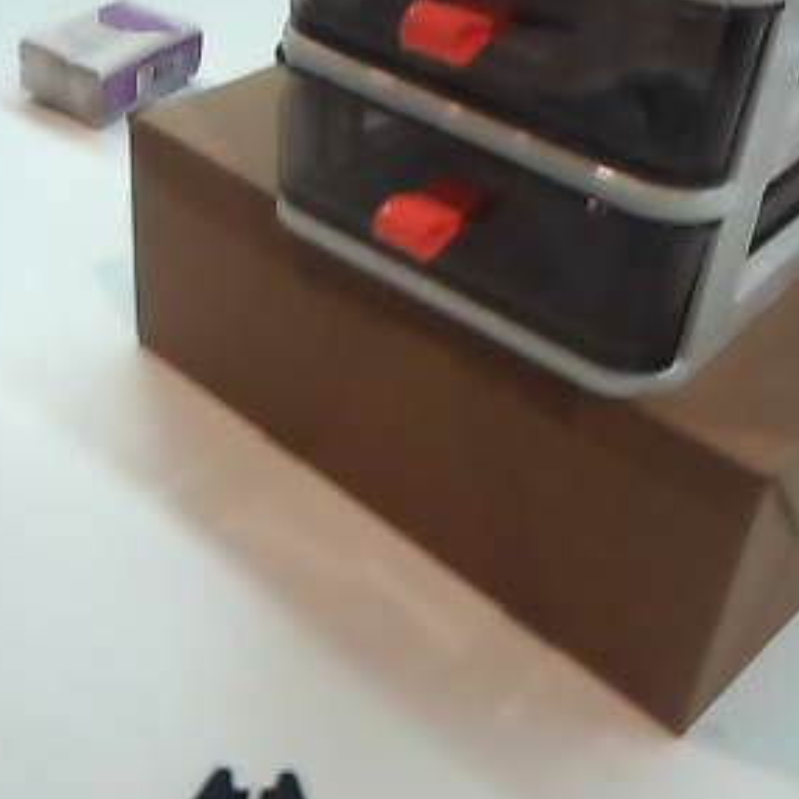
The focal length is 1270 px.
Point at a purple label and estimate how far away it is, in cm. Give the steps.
Position in the image: (113, 57)
Edges: (28, 95), (196, 28)
Apparent size = √((196 − 28)² + (95 − 28)²) = 181 px
Physical size ≈ 8.7 cm
Distance = focal length × physical size ÷ apparent size = 1270 × 8.7 ÷ 181 = 61.0 cm
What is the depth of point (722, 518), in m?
0.303
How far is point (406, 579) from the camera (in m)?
0.378
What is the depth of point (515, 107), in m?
0.299
